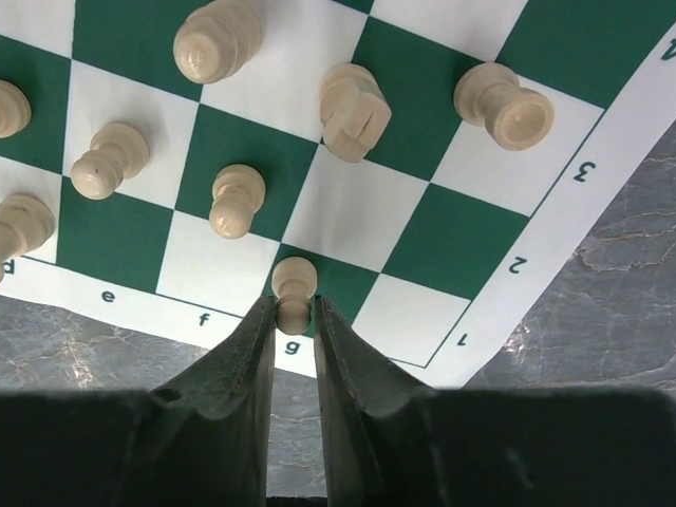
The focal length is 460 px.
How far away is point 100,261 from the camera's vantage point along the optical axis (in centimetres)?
15.6

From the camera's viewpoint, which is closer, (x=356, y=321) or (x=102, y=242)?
(x=102, y=242)

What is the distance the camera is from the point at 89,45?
0.119m

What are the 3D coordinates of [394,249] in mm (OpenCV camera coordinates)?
(19, -1, 159)

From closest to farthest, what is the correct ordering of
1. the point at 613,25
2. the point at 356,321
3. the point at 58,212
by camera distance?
the point at 613,25
the point at 58,212
the point at 356,321

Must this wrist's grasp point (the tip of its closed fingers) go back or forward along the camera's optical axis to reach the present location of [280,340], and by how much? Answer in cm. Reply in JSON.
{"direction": "forward", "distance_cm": 3.0}

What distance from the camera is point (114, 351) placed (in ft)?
0.592

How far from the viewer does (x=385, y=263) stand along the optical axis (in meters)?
0.162

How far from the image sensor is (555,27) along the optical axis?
124 mm

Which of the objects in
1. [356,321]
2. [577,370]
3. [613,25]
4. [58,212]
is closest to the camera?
[613,25]

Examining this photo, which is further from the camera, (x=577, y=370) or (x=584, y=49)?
(x=577, y=370)

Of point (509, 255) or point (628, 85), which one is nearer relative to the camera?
point (628, 85)

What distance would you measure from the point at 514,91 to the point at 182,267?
117mm

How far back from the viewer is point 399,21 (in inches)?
4.76

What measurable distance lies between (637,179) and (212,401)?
5.79 inches

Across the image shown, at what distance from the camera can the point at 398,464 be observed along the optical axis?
41 millimetres

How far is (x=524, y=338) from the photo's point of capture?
0.608ft

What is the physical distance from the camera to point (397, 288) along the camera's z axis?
0.168 meters

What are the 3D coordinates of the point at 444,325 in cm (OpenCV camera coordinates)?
(4.0, 2.8, 17.9)

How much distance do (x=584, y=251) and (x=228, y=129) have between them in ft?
0.417

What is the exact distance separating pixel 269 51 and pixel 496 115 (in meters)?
0.062

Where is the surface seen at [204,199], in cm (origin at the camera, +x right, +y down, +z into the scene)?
(-4.4, -1.8, 14.5)

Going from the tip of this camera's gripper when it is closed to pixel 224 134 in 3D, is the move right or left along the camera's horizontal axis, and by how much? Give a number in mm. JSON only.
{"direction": "left", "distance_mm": 20}

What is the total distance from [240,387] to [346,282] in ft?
0.301

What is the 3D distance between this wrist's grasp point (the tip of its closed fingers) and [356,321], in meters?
0.035

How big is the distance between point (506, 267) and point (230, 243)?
9.7 centimetres

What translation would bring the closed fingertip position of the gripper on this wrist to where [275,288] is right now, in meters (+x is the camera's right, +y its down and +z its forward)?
(-0.007, -0.006, 0.007)
